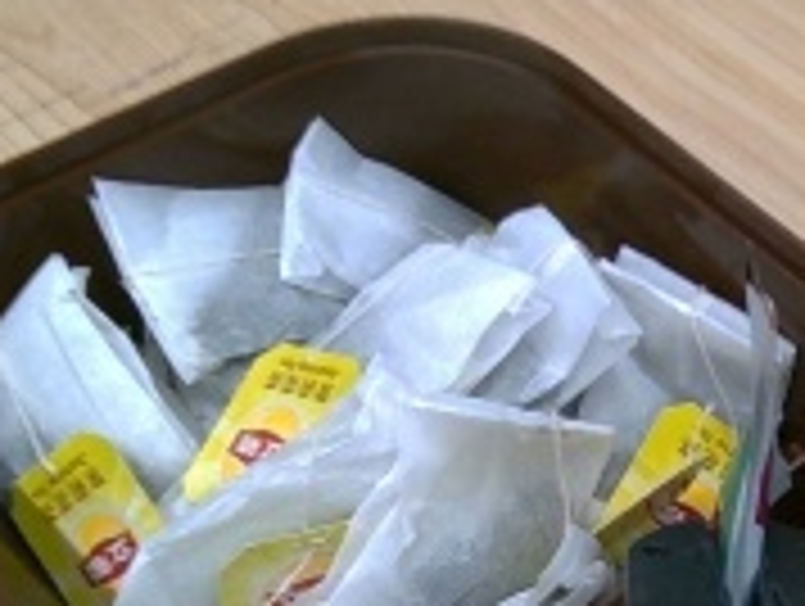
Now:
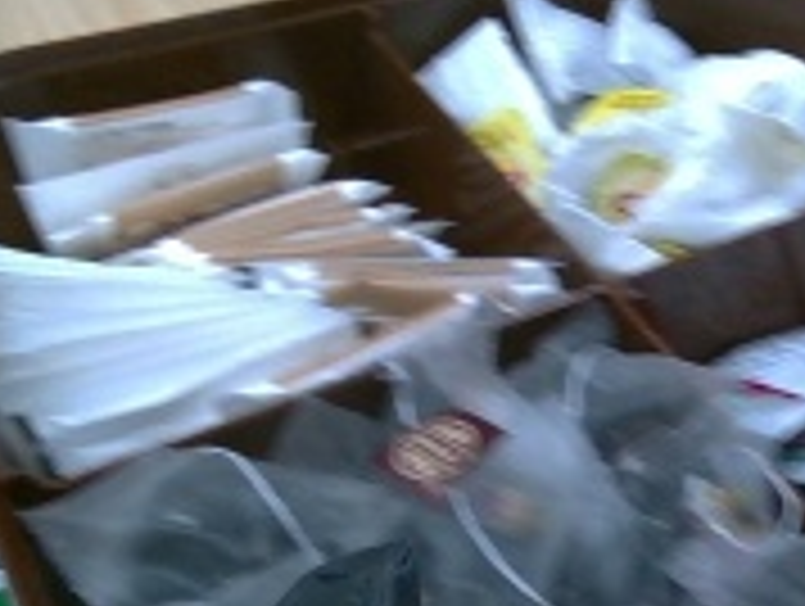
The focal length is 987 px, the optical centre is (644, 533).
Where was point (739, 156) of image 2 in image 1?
[469, 475]
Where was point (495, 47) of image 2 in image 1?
[71, 309]
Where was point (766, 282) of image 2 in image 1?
out of view
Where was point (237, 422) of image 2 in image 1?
out of view
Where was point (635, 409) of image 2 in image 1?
out of view
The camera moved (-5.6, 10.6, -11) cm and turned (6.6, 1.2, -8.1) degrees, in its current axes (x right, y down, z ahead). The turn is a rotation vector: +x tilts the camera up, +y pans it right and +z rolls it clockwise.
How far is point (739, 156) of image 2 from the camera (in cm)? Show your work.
Same point in image 1: (469, 475)
Lens distortion: small
Without the rotation = (469, 475) rotated by (-6.6, -1.2, 8.1) degrees = (450, 563)
Disparity in y = 563 - 156 = 407 px
Pixels from centre = 563 - 533 = 30 px
Depth = (focal length * move down - pixels from centre * move ahead) / disparity = (987 * 10.6 - 30 * (-11)) / 407 = (10462.2 - (-330)) / 407 = 10792.2 / 407 = 26.5 cm
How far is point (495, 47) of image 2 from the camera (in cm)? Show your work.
Same point in image 1: (71, 309)
Lens distortion: small
Without the rotation = (71, 309) rotated by (-6.6, -1.2, 8.1) degrees = (86, 345)
Disparity in x = 86 - 495 = -409 px
Pixels from centre = 86 - 644 = -558 px
Depth = (focal length * move right - pixels from centre * move ahead) / disparity = (987 * (-5.6) - (-558) * (-11)) / (-409) = (-5527.2 - 6138) / (-409) = -11665.2 / (-409) = 28.5 cm
